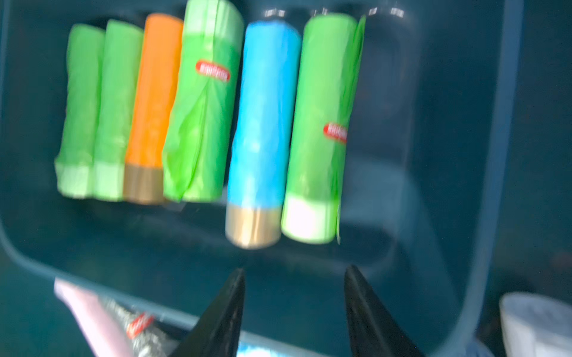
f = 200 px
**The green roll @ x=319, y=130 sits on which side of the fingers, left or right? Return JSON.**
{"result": "right"}

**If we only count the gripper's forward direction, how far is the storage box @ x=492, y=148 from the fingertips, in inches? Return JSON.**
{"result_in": 1.0}

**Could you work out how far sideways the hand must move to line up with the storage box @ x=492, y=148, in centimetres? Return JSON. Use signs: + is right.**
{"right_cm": 9.0}

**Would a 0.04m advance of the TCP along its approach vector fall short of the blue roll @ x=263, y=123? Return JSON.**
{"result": true}

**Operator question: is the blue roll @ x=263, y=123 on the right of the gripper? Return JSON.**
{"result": false}

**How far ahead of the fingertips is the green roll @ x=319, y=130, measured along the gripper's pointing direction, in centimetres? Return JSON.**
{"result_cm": 6.6}

